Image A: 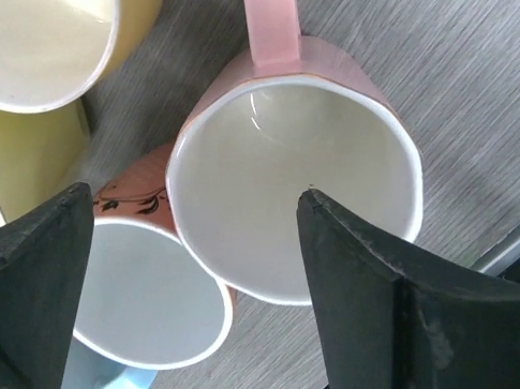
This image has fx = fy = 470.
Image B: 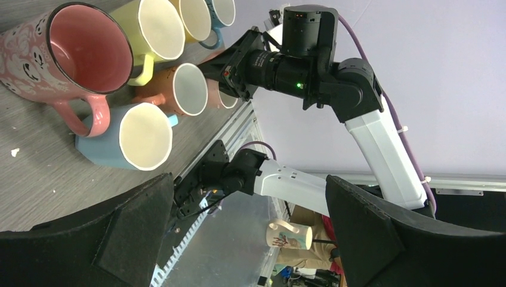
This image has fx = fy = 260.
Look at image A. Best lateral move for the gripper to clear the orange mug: right.
